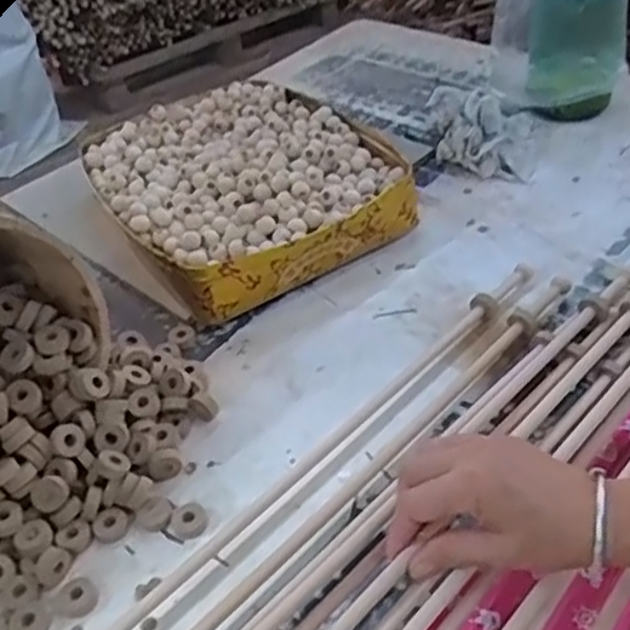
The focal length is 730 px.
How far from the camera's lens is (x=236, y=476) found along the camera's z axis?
1.904ft

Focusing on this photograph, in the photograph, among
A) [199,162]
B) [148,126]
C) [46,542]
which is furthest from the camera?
[148,126]

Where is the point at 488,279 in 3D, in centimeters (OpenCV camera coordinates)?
(17.4, -3.6, 73.4)

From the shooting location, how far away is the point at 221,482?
1.891ft

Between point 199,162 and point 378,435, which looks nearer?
point 378,435

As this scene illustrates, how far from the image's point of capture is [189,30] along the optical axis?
8.656ft

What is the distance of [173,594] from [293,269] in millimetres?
321

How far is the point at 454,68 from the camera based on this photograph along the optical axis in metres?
1.090

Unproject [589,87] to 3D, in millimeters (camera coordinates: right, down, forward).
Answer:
(334, -276, 889)

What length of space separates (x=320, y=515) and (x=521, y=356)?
225 millimetres

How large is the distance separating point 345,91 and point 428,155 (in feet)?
0.788

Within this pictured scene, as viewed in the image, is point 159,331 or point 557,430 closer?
point 557,430

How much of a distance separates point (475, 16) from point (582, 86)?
704 mm

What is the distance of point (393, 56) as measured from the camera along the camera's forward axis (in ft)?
3.800

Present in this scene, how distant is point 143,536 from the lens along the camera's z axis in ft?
1.773

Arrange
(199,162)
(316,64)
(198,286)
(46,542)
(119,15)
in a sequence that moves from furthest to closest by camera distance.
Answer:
(119,15), (316,64), (199,162), (198,286), (46,542)

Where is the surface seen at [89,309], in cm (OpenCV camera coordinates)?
(-18.3, -0.4, 59.7)

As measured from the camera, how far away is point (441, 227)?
0.791 metres

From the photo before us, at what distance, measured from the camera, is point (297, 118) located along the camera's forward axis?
89.6 centimetres

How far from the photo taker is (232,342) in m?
0.684

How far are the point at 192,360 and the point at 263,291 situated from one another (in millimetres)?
95

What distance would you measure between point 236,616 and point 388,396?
8.58 inches
